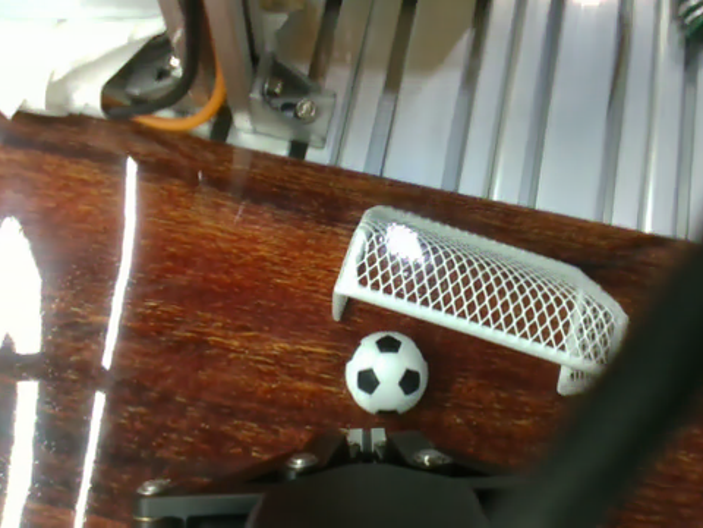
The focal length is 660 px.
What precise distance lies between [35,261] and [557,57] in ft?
0.926

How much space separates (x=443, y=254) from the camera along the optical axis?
0.312 metres

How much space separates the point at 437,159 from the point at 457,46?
0.221ft

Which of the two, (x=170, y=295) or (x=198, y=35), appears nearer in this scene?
(x=198, y=35)

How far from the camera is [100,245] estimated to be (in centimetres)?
31.2

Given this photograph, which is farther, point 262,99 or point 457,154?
point 457,154

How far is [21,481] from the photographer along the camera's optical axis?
0.929 ft

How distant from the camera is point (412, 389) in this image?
27.2 cm

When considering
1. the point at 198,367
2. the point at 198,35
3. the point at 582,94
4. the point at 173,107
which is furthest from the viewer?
the point at 582,94

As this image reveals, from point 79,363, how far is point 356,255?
0.137 metres

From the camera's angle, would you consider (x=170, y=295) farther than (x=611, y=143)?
No

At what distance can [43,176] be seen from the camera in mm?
320

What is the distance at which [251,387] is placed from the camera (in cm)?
29.9

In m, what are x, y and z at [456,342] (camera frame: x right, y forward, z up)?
(0.049, 0.309, -0.037)

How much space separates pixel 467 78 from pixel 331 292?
0.138m

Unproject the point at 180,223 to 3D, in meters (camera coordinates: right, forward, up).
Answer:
(-0.080, 0.316, 0.019)

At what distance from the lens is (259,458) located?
29.1cm

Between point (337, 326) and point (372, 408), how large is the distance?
0.158 feet

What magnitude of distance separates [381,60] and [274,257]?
0.398 ft

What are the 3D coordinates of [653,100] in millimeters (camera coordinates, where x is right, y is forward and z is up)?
(163, 352, 88)

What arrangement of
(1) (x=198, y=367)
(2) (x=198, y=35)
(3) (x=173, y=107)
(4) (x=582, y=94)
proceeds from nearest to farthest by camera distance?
(2) (x=198, y=35)
(1) (x=198, y=367)
(3) (x=173, y=107)
(4) (x=582, y=94)

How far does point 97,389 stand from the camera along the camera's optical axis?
0.294m

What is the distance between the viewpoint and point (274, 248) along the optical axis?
317 mm
